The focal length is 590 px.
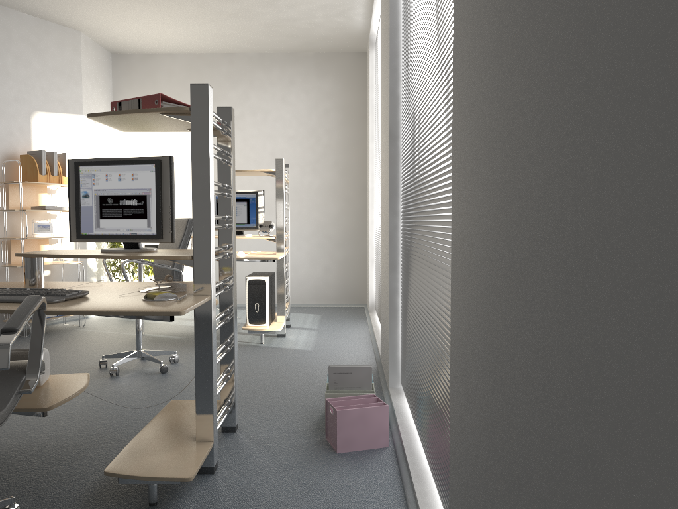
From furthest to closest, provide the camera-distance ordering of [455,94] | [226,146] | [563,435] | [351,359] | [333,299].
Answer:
[333,299], [351,359], [226,146], [455,94], [563,435]

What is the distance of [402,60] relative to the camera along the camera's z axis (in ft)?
10.9

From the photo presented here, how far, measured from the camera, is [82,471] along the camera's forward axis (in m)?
2.42

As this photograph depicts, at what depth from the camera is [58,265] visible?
5.94 metres

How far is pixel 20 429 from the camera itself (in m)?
2.91

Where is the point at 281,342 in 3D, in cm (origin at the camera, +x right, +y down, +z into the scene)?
(-48, 74, 495)

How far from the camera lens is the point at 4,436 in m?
2.81

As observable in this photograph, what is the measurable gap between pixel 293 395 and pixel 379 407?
0.93 metres

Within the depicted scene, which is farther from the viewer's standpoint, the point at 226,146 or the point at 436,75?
the point at 226,146

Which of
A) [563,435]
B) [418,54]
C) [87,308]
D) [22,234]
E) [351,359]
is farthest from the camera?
[22,234]

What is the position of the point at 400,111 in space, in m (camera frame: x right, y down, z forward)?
(0.35, -0.82, 3.35)

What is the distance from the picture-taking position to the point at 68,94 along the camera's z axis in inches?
236

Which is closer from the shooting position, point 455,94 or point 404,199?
point 455,94

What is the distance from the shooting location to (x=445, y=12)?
187 cm

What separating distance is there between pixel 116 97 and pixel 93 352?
11.7ft

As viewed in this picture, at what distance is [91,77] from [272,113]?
6.55 feet

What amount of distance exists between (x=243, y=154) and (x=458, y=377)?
5997 mm

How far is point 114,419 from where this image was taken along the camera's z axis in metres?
3.04

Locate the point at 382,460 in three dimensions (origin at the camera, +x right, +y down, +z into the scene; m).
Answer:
(0.19, 0.88, 2.52)

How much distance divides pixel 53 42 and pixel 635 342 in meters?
6.52

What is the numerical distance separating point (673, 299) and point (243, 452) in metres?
2.41

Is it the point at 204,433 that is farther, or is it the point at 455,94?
the point at 204,433

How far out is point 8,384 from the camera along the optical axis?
1.81 metres
